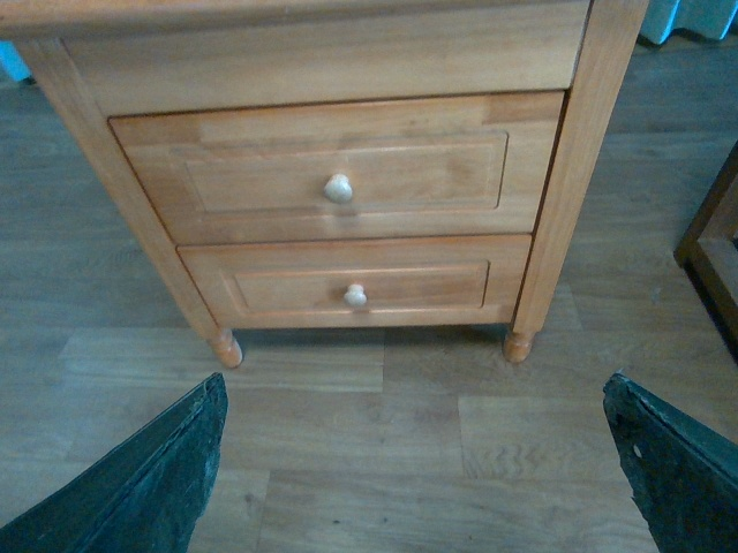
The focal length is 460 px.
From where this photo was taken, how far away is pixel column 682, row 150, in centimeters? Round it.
97 cm
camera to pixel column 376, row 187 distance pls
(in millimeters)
422 mm
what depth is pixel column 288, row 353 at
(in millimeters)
702 mm
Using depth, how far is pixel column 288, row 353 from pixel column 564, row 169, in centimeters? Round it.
47 cm
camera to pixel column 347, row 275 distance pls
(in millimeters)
517 mm
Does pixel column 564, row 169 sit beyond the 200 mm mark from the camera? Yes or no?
yes
